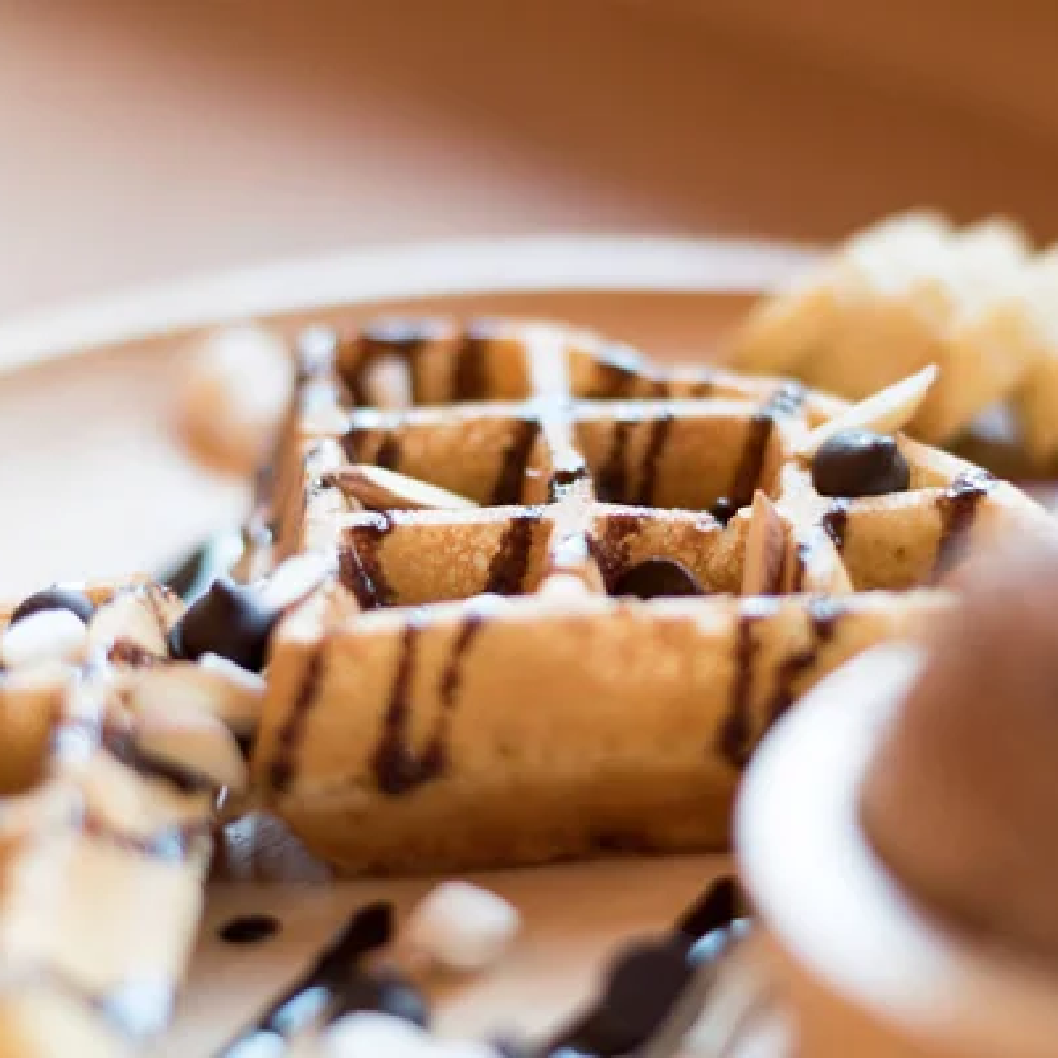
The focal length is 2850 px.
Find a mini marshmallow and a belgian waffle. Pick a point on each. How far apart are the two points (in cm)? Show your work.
Mini marshmallow: pixel (461, 927), depth ≈ 28.4 cm
Belgian waffle: pixel (538, 591), depth ≈ 30.6 cm
Offset in the image plane ≈ 3.4 cm
Depth offset = 30.6 − 28.4 = 2.2 cm
Total distance = √(offset in the image plane² + depth offset²) = √(3.4² + 2.2²) = 4.0 cm
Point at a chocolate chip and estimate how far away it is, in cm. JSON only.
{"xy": [226, 625], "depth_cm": 29.9}
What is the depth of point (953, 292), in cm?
38.7
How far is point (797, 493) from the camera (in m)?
0.321
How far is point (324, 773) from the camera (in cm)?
28.9
